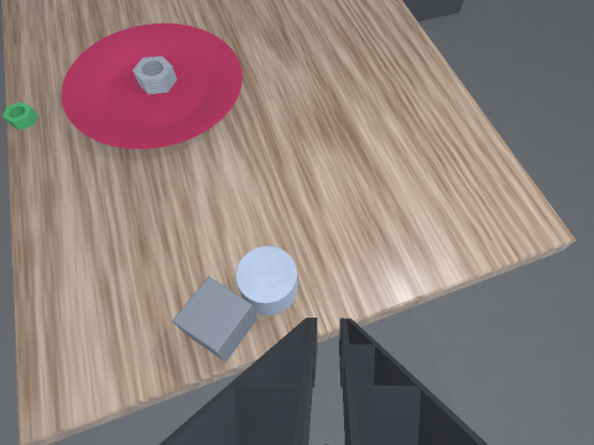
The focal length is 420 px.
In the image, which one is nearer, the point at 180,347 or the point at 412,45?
the point at 180,347

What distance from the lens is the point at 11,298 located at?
1106mm

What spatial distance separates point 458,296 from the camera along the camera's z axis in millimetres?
1086

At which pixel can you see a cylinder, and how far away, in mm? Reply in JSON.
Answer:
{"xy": [267, 279], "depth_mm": 351}

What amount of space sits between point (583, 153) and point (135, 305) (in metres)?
1.460

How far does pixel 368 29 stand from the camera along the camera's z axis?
56.1 centimetres

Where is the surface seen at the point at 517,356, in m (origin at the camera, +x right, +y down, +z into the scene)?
(0.557, 0.338, 1.009)

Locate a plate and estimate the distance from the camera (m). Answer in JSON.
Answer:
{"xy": [137, 113], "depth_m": 0.486}

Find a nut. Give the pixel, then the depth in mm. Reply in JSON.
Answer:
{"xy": [154, 68], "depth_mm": 506}

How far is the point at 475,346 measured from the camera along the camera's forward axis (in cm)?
102.3

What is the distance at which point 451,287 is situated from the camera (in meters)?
0.388

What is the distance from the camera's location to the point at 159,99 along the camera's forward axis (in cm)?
49.5

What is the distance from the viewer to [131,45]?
0.528m

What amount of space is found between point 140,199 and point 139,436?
0.740 meters

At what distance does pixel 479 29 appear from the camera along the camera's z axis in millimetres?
1603

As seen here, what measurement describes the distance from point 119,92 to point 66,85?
54mm

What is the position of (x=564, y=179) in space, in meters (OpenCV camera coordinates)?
(0.849, -0.135, 1.259)

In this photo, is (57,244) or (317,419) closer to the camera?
(57,244)

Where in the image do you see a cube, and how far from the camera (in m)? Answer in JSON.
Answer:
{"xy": [215, 318], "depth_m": 0.330}

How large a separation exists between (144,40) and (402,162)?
13.96 inches

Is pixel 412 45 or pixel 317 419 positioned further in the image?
pixel 317 419
